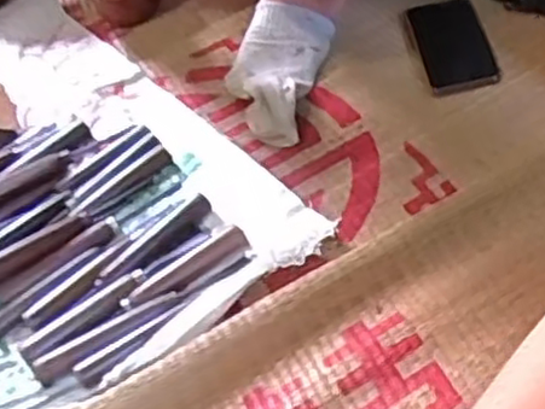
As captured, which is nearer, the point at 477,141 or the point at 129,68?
the point at 477,141

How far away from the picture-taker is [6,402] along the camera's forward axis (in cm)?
69.4

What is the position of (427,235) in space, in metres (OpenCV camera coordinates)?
(0.131, 0.027, 0.687)

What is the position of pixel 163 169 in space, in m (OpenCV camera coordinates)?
(-0.104, -0.036, 0.829)

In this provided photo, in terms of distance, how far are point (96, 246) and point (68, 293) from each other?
0.051 metres

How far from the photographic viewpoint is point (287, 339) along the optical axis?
66.9 cm

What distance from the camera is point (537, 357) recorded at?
0.374 meters

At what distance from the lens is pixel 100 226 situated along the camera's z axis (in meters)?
0.791

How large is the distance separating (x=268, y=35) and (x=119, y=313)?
339mm

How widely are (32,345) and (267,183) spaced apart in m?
0.237

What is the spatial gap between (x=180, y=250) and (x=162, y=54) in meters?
0.302

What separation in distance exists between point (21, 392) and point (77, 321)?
6.5 centimetres

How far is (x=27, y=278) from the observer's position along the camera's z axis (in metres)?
0.761

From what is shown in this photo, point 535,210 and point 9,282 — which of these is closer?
point 535,210

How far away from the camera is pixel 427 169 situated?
752 mm

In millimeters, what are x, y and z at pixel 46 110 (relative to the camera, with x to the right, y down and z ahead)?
(-242, -106, 935)

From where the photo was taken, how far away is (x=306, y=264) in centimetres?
70.0

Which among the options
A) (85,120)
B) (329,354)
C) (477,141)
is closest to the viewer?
(329,354)

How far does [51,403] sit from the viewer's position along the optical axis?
680 millimetres

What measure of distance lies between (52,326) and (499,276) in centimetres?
36.9

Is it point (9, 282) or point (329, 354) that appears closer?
point (329, 354)

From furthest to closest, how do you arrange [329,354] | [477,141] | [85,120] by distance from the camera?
[85,120]
[477,141]
[329,354]

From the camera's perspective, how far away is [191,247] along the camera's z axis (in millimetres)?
751
